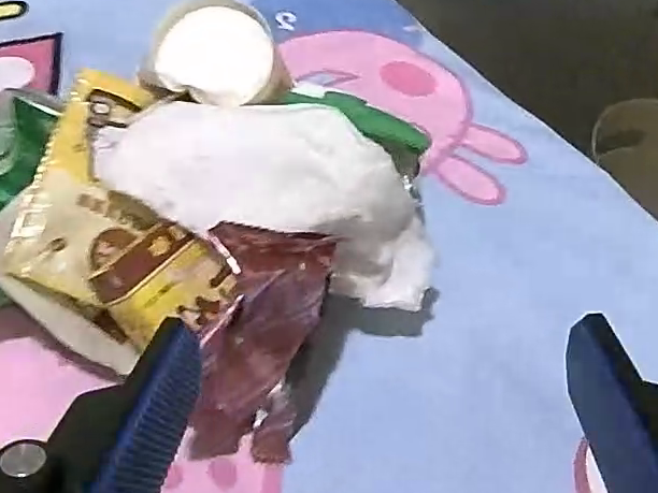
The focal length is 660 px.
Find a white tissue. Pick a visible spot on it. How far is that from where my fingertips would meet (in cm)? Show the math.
Where the fingertips would meet: pixel (379, 326), depth ≈ 13.1 cm
White tissue: pixel (262, 165), depth ≈ 22.9 cm
Ahead = object depth - fingertip depth = 22.9 - 13.1 = 9.8 cm
Right of the fingertips ≈ -4.1 cm
Down from the fingertips ≈ -3.1 cm
Total distance = sqrt(ahead^2 + right^2 + down^2) = sqrt(9.8^2 + (-4.1)^2 + (-3.1)^2) = 11.1 cm
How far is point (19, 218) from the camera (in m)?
0.21
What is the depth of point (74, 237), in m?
0.22
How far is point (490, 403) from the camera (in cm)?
25.3
